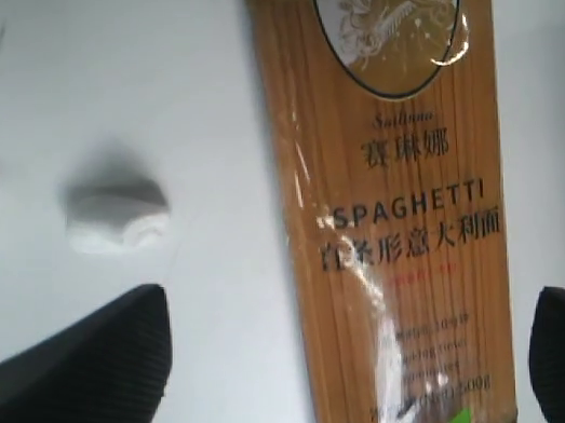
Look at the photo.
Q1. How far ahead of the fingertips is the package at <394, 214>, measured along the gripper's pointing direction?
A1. 8.6 centimetres

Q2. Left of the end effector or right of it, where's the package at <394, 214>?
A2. right

